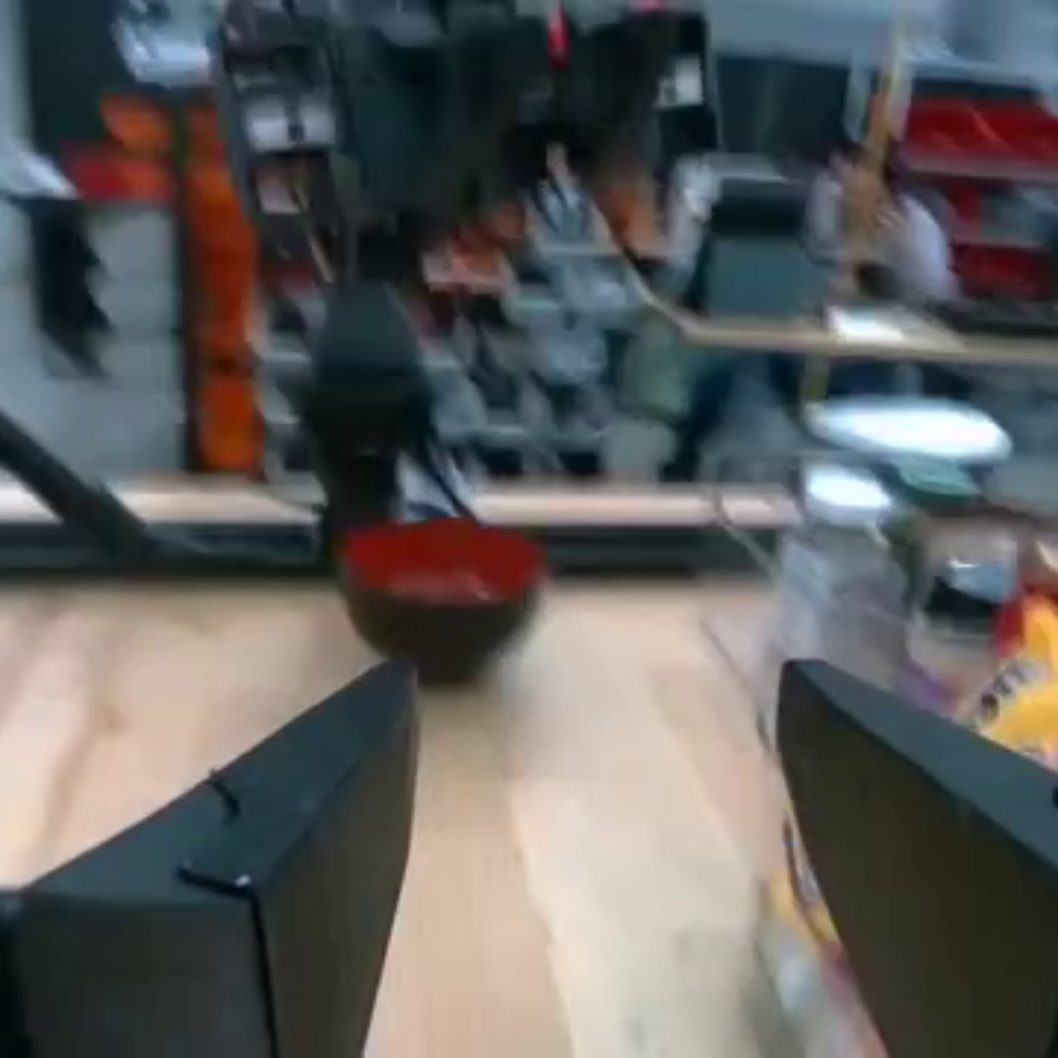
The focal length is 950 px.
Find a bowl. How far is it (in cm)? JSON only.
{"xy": [436, 627], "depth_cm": 47.2}
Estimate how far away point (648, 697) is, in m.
0.52
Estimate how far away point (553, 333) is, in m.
2.25
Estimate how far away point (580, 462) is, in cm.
246.5
